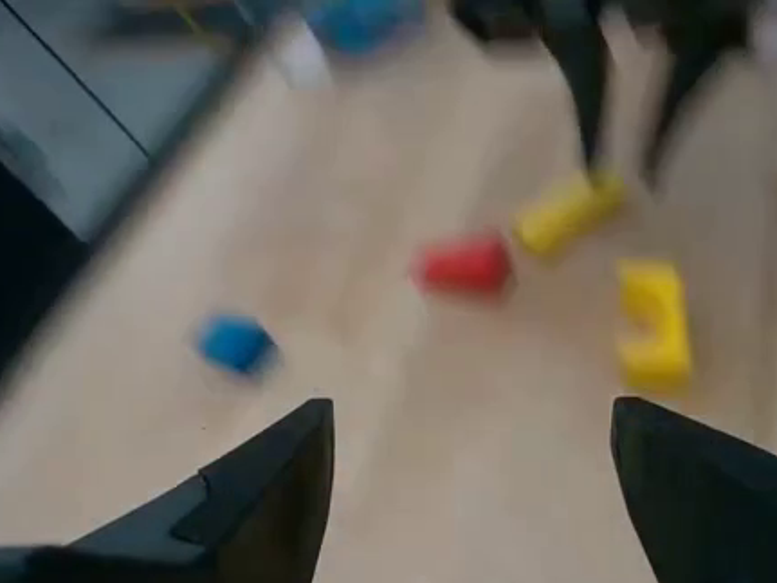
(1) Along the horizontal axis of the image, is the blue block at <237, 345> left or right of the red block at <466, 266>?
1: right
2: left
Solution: 2
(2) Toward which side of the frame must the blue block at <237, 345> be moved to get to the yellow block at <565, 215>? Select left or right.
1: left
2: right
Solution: 2
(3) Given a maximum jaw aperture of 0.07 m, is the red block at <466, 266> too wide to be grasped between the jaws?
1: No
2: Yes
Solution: 1
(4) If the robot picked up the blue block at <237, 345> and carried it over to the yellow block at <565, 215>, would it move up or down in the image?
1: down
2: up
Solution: 2
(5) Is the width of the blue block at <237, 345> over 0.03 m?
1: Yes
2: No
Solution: 1
